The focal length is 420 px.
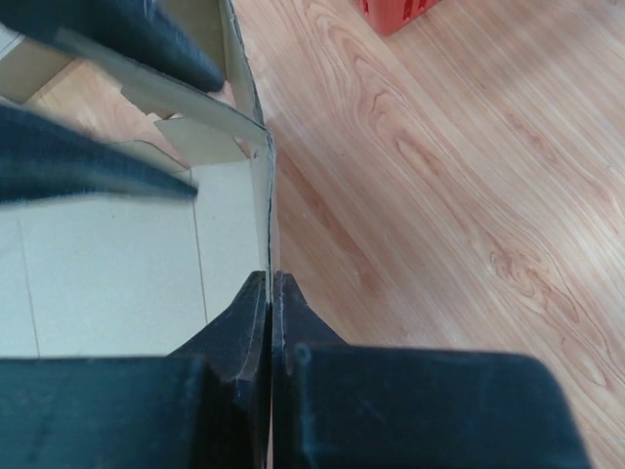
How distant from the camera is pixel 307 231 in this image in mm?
387

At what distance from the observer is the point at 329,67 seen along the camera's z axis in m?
0.390

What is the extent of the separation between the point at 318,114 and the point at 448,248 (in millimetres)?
166

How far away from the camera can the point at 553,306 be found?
358mm

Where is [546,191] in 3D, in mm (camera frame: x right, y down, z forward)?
(191, -35, 363)

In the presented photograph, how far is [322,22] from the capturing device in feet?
1.288

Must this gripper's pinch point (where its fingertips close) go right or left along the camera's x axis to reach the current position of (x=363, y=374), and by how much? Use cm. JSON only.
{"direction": "right", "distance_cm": 2.6}

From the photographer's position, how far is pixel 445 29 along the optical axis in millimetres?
378

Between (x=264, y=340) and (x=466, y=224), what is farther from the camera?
(x=466, y=224)

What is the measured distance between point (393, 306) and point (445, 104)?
7.14 inches

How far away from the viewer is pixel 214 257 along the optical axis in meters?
0.367

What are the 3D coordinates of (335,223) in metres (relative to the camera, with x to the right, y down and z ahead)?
(0.020, -0.010, 0.384)

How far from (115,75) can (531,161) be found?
342 mm

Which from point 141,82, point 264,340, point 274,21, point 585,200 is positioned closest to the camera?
point 264,340

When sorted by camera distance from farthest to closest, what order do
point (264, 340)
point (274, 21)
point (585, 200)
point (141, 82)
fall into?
point (274, 21) → point (585, 200) → point (141, 82) → point (264, 340)

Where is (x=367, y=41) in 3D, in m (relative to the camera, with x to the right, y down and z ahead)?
(0.049, -0.176, 0.387)

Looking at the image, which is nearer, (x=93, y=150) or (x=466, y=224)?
(x=93, y=150)

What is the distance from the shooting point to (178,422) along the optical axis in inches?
1.24

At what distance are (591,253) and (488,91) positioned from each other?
0.156 metres

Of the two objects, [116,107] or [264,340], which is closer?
[264,340]

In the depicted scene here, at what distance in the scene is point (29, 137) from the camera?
0.253ft

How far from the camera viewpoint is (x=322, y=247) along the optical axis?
1.261 ft

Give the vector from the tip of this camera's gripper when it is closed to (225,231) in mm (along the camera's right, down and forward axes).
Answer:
(-55, -20, 213)

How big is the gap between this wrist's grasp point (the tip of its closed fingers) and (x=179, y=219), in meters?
0.241

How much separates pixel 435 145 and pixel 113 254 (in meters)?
0.308

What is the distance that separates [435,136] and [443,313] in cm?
15.2

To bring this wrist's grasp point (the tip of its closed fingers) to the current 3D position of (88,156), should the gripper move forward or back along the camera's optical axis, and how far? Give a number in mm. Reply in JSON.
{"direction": "back", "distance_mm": 58}
